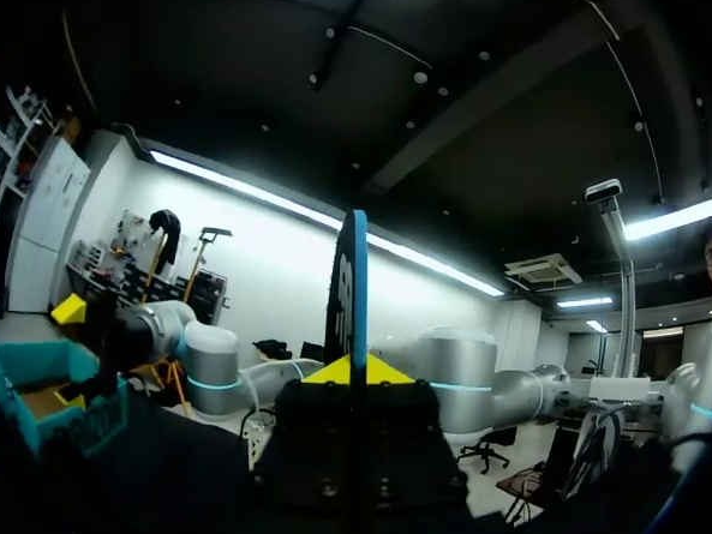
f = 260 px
Measured from the camera, the spot at pixel x=279, y=159 is 3.01m away.
Of the spot at pixel x=204, y=292 and the spot at pixel x=465, y=202, the shallower in depth is the spot at pixel x=204, y=292.
The spot at pixel x=142, y=214 is at a depth of 2.52m.
From the lens, the spot at pixel x=244, y=76 is about 1.97m away.
The distance of the spot at pixel x=312, y=214 from the spot at pixel x=244, y=76 is about 1.93m.
Looking through the camera, the spot at pixel x=312, y=214 is about 3.08m away.
